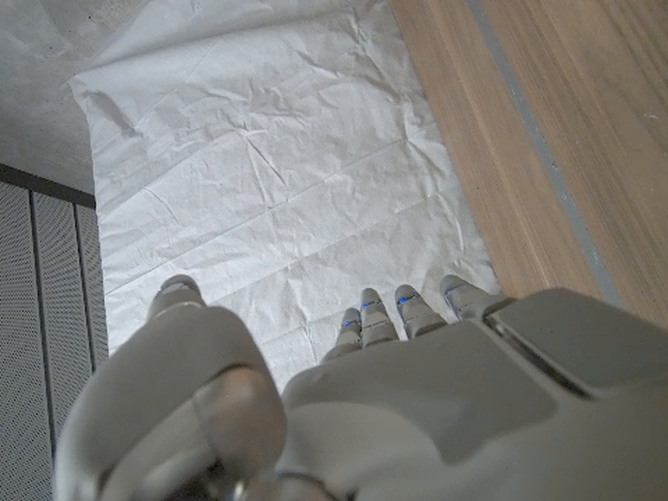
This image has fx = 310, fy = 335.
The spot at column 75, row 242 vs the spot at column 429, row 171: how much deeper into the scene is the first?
roughly 805 millimetres
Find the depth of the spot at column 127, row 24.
roughly 853 millimetres
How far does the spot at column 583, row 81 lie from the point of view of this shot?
roughly 226 millimetres
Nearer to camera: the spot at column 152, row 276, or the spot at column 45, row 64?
the spot at column 152, row 276
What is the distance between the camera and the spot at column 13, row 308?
roughly 1049 millimetres
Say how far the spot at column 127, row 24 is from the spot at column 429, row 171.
roughly 937 millimetres
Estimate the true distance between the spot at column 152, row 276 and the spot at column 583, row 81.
roughly 752 millimetres
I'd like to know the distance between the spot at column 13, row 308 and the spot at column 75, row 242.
roughly 414 millimetres
